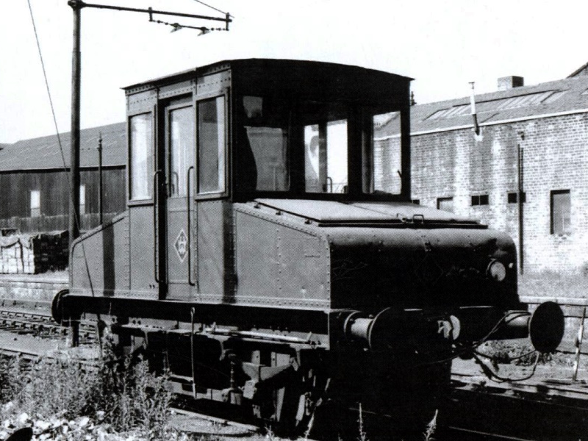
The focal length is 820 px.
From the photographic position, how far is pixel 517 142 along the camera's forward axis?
26001 mm

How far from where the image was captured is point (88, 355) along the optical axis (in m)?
11.4

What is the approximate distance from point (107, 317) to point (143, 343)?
846 mm

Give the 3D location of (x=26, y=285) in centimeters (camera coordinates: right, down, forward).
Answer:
(-831, 202, 2536)

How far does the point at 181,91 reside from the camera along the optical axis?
825 cm

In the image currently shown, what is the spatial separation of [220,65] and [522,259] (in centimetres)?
2011

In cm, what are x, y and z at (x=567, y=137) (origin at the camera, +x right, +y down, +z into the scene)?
(813, -246, 2468)

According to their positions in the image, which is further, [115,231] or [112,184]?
[112,184]

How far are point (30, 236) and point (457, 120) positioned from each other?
18032 millimetres

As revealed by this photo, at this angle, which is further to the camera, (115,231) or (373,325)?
(115,231)

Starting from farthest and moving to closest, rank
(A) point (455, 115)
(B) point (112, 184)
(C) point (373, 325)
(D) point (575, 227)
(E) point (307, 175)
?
(B) point (112, 184), (A) point (455, 115), (D) point (575, 227), (E) point (307, 175), (C) point (373, 325)

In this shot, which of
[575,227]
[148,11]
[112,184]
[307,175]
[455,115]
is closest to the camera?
[307,175]

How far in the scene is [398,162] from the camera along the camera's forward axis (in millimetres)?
9518

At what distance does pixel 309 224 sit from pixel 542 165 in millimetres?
20065

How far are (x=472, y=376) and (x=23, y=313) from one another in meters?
12.4

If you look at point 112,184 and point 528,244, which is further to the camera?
point 112,184

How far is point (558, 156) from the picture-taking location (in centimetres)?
2495

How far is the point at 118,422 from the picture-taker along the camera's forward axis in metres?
7.65

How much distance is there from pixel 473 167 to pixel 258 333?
21.1 metres

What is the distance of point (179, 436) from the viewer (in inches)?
265

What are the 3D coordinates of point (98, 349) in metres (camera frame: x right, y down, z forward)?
(-2.48, 1.63, 10.35)

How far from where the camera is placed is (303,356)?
6.87 m

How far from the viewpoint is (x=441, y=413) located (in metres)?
8.20
